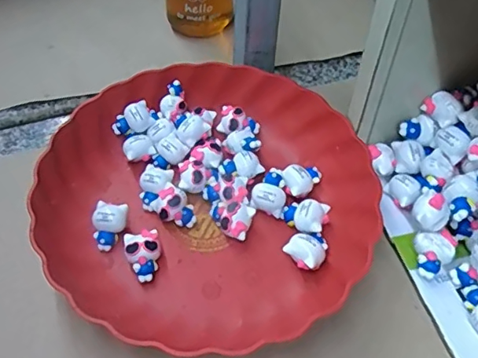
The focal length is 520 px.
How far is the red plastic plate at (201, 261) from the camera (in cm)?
39.3
